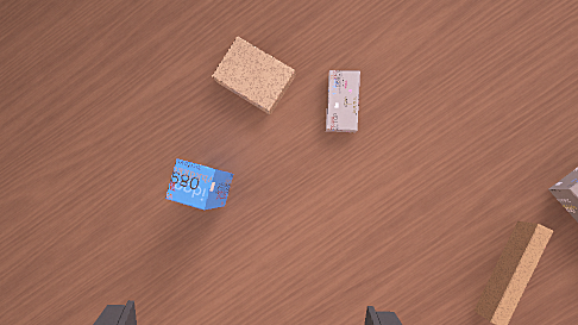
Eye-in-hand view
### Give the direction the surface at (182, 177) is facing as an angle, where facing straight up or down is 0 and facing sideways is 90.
0 degrees

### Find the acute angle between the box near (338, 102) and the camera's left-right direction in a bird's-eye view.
87 degrees

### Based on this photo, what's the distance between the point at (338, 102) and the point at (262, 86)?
2.9 inches

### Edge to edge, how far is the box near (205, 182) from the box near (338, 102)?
3.9 inches

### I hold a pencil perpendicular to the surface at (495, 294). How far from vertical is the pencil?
90 degrees

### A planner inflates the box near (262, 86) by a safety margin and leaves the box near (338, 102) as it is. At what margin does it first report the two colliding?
1.3 inches

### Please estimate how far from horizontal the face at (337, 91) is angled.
0 degrees

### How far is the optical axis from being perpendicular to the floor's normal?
85 degrees

